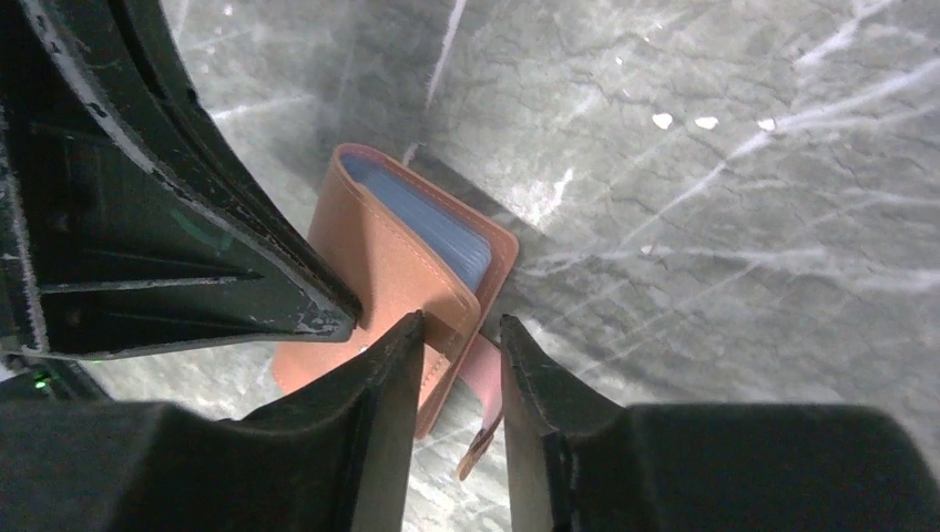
The gripper tips — how far from the wallet located at 419,254, in cm?
Answer:
2.5 cm
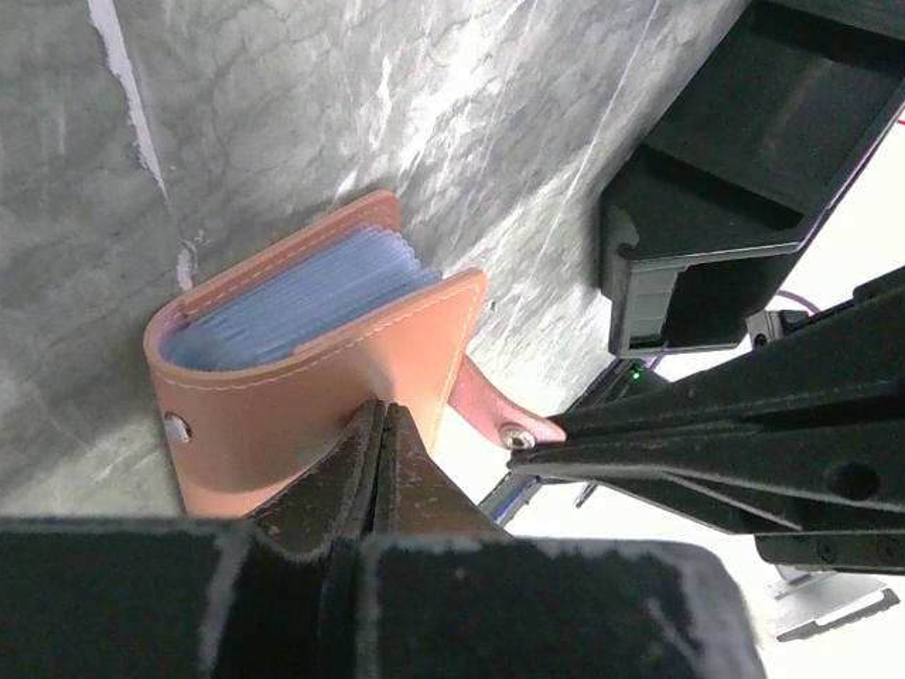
The gripper tips — how far from the black shallow plastic card holder located at 731,183, in cm?
Answer:
18.1 cm
